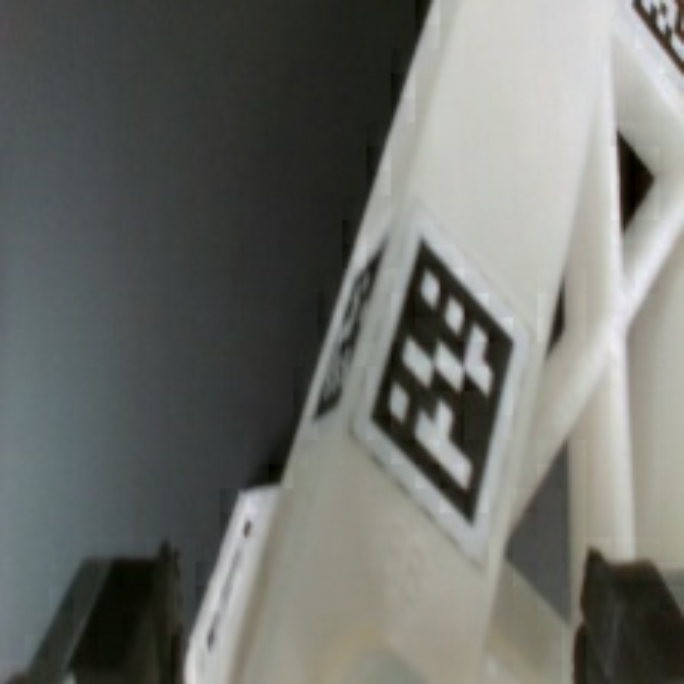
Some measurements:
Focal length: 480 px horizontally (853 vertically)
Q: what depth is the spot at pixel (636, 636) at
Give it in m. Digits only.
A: 0.070
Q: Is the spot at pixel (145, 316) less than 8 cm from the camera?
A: no
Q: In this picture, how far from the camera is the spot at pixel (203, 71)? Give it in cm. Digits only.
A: 14.0
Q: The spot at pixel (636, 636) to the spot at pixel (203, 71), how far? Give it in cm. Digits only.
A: 12.8
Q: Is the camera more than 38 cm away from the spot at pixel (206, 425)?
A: no
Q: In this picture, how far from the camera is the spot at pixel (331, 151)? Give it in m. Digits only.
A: 0.144
